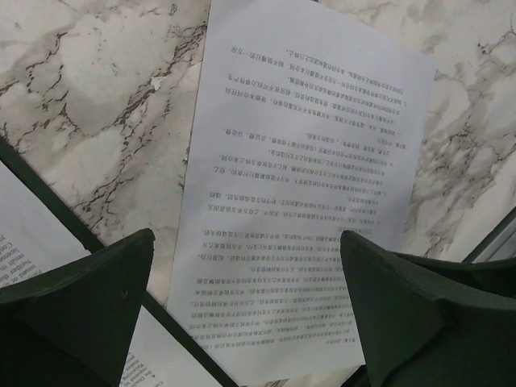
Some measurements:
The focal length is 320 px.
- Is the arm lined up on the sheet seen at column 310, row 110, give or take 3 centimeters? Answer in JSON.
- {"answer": false}
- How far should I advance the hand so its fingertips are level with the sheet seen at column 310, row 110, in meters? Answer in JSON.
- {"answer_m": 0.12}
